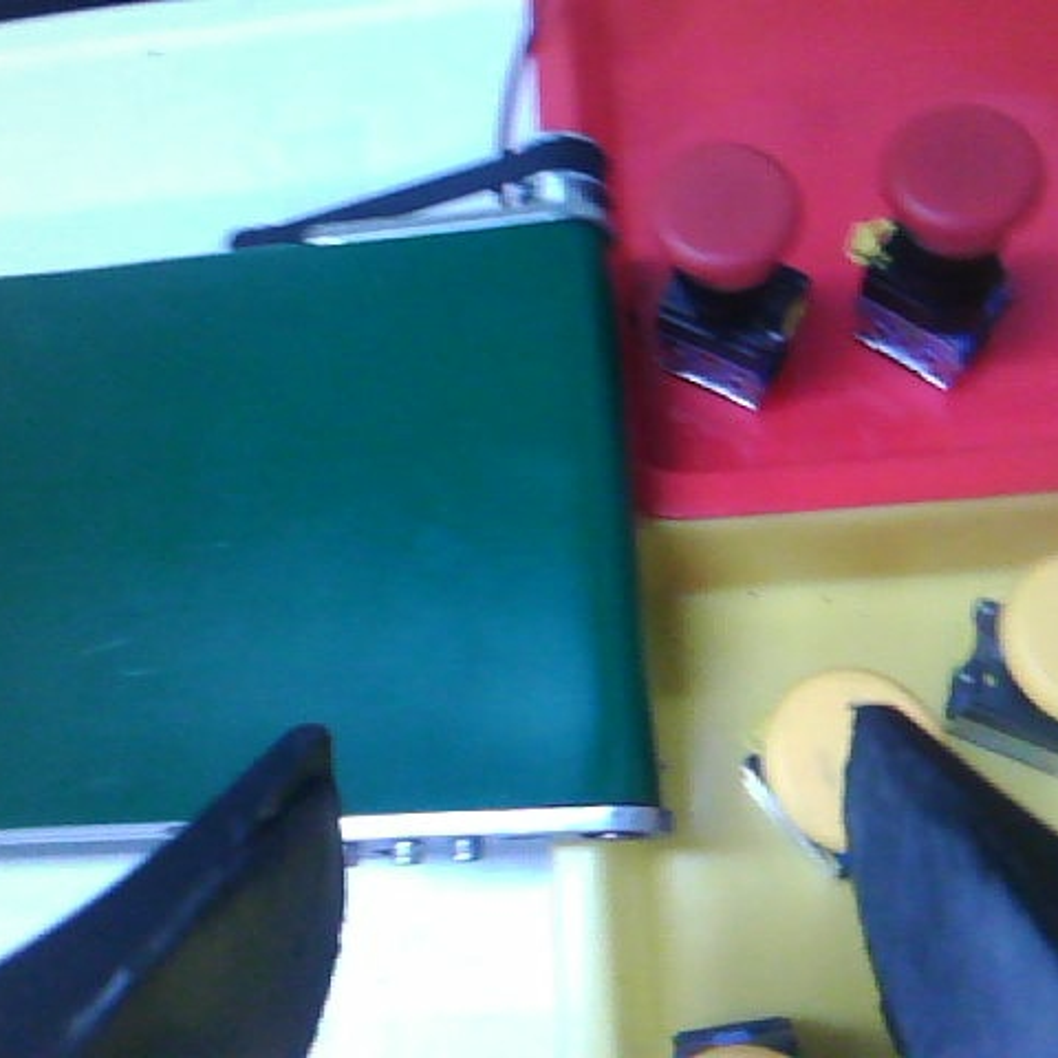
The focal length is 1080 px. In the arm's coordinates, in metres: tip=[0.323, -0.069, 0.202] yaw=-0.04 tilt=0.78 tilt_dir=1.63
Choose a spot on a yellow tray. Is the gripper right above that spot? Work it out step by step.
Yellow tray: pixel (724, 926)
Spot straight below the gripper: (680, 910)
Gap right in the image ≈ 0.011 m
Gap up in the image ≈ -0.005 m
Image right, in the arm's axes = (cos(yaw), sin(yaw)) = (cos(-0.04), sin(-0.04)) = (0.999, -0.040)
Image up, in the arm's axes = (-sin(yaw), cos(yaw)) = (0.040, 0.999)
Move = gap right * image right + gap up * image up = 0.011 * (0.999, -0.040) + (-0.005) * (0.040, 0.999) = (0.011, -0.005) m
Goal = tip + move = (0.323, -0.069) + (0.011, -0.005) = (0.334, -0.074) m
Distance to move = sqrt(0.011^2 + (-0.005)^2) = 0.012 m
Lined up (within 0.02 m)? 0.012 < 0.02, so yes
